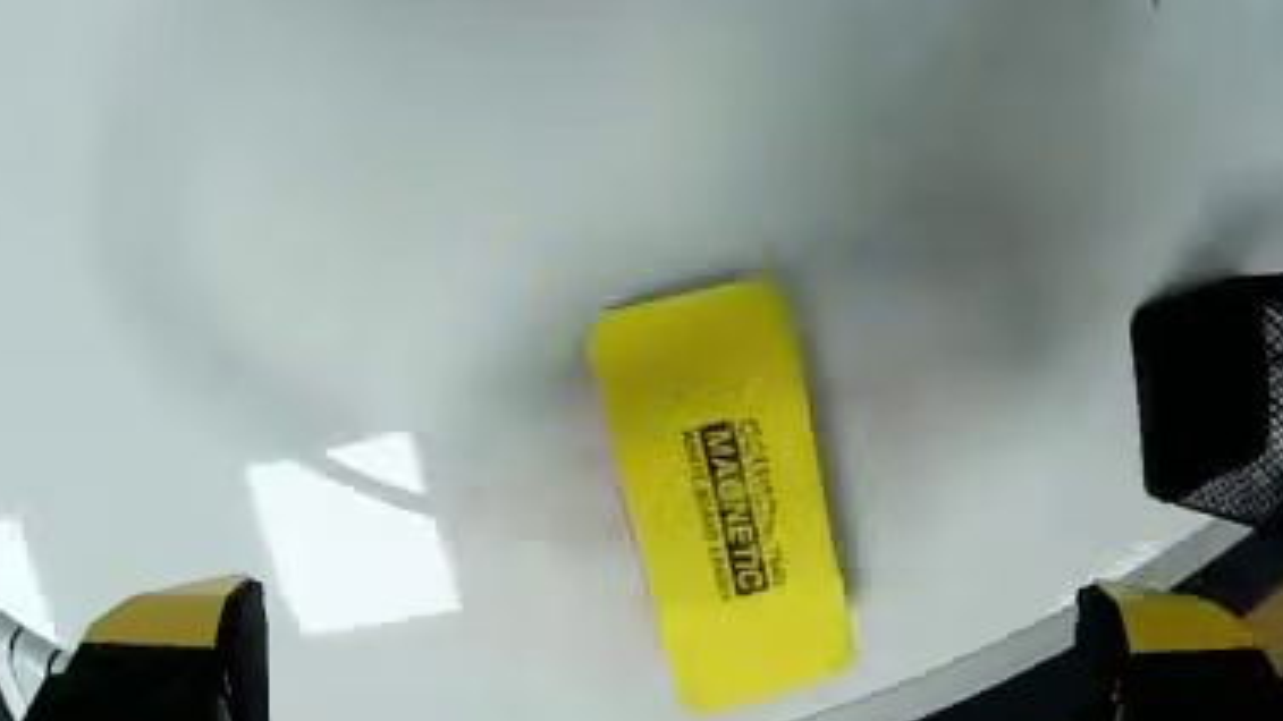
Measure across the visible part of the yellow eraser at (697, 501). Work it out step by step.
True size ≈ 4.7 cm
Edge pixels: (632, 517), (817, 472)
Size in the image = √((817 - 632)² + (517 - 472)²) = 190 px
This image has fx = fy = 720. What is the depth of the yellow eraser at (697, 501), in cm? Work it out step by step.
Distance from the camera = focal length · true size / size in the image = 720 · 4.7 / 190 = 17.8 cm
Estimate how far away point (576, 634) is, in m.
0.19
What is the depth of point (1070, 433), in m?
0.20
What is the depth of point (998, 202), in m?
0.20
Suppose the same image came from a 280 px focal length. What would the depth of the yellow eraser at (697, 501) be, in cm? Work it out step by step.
Distance from the camera = focal length · true size / size in the image = 280 · 4.7 / 190 = 6.9 cm
